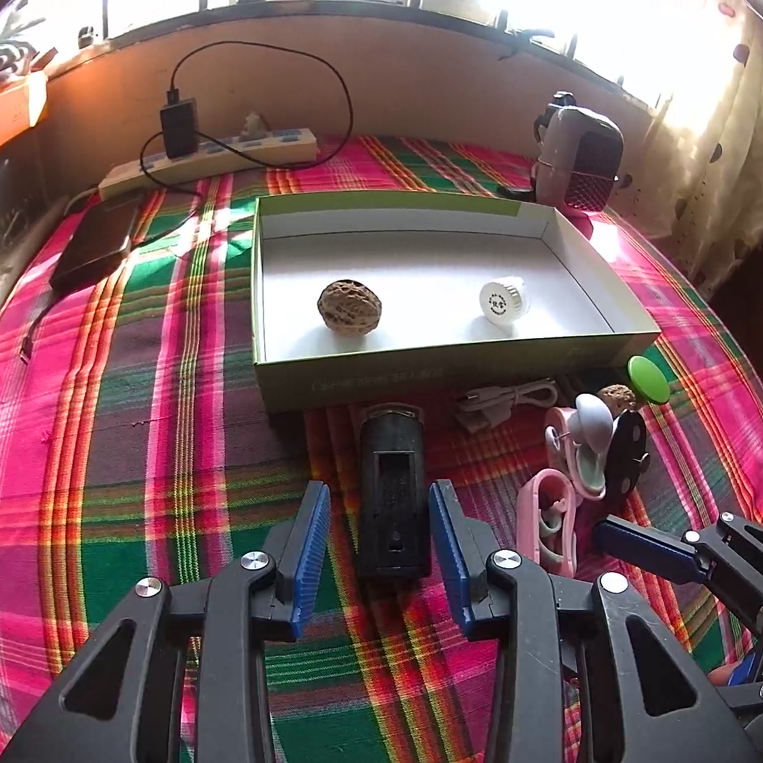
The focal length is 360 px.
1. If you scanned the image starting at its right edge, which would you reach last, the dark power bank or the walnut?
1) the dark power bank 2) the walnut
1)
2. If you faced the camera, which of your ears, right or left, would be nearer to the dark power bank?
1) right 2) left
1)
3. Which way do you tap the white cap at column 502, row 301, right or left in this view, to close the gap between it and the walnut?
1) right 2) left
2)
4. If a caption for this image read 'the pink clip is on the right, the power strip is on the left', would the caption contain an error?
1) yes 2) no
2)
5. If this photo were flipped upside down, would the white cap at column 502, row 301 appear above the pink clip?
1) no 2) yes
1)
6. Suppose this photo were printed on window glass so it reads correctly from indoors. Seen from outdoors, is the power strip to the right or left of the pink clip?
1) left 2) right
2)
